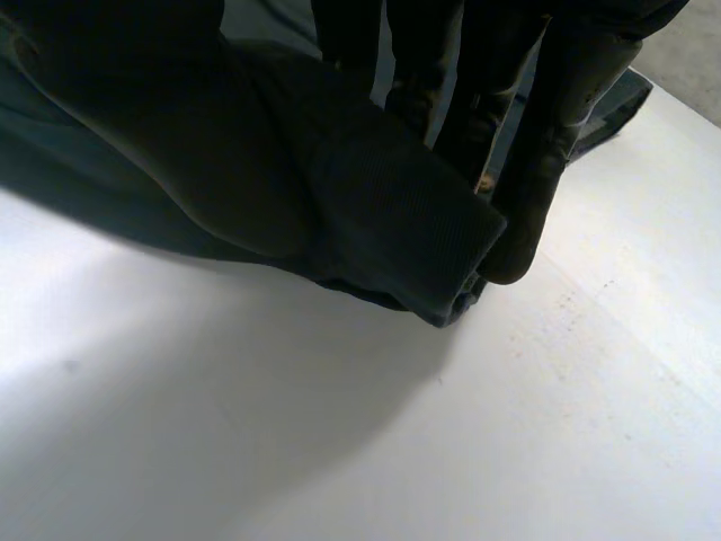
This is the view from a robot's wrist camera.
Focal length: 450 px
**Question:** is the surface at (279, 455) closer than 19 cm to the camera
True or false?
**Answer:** true

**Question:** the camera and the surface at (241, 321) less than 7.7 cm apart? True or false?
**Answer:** false

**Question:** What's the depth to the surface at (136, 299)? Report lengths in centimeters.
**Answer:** ~12.7 cm

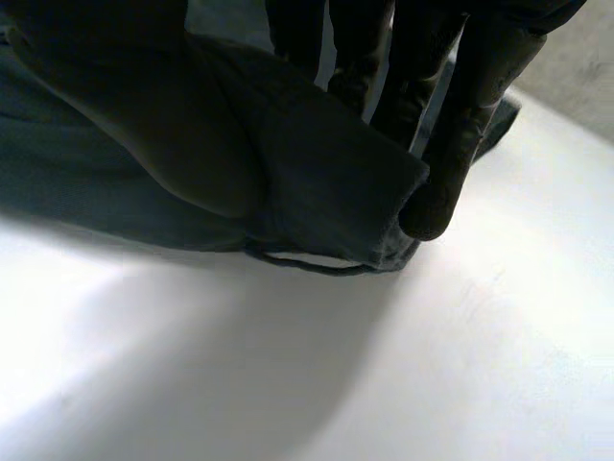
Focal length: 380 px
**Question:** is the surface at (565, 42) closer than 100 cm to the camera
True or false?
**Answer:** true

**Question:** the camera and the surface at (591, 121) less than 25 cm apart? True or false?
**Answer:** false

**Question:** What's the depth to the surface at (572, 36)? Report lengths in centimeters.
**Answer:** ~56.0 cm

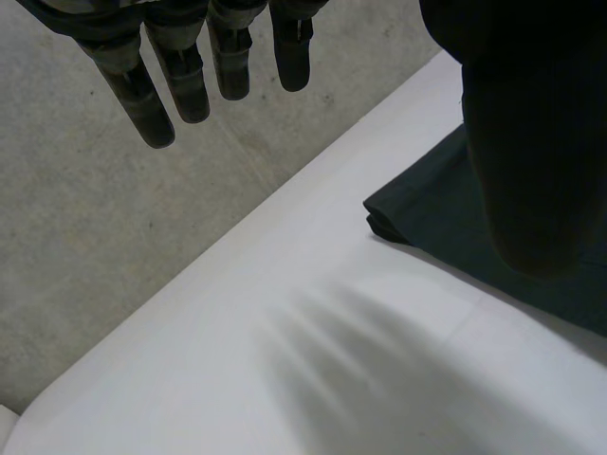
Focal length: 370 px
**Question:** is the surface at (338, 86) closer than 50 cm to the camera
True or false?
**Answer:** false

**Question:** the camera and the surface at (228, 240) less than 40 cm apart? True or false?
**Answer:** false

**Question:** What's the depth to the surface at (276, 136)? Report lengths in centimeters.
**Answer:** ~72.1 cm

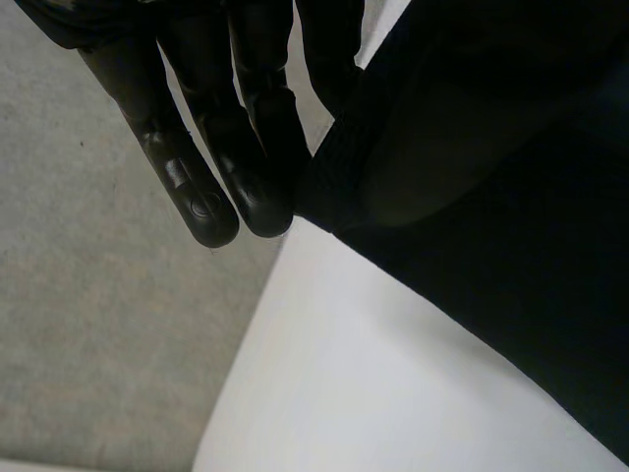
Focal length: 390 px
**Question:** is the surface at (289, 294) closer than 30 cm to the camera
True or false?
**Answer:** false

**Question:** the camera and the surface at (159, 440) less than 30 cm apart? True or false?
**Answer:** false

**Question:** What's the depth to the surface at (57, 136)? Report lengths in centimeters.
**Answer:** ~50.3 cm

